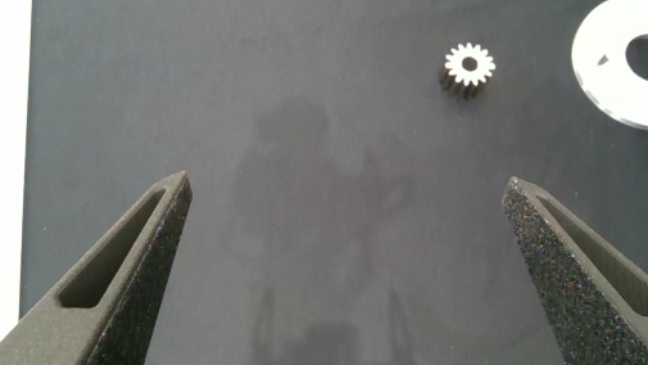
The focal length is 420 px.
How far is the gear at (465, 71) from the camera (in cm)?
36.3
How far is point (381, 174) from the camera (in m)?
0.370
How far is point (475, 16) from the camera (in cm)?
40.5
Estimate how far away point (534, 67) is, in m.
0.390
